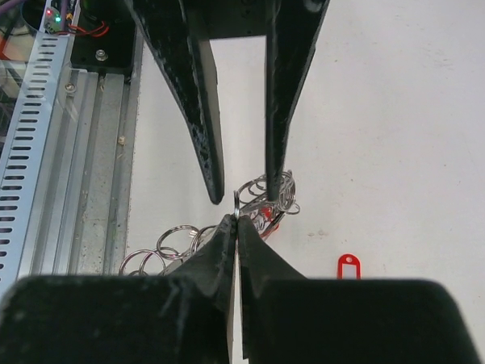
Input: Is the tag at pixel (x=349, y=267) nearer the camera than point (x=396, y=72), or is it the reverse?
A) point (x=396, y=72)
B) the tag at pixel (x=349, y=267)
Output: B
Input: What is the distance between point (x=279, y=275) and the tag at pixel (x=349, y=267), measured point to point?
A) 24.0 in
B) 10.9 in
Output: B
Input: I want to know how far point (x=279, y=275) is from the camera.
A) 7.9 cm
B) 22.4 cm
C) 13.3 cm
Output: A
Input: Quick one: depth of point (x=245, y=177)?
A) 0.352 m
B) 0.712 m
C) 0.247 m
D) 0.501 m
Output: A
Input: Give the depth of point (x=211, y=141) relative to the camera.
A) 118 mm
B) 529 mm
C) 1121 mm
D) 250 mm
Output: A
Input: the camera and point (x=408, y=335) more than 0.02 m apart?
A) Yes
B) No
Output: A
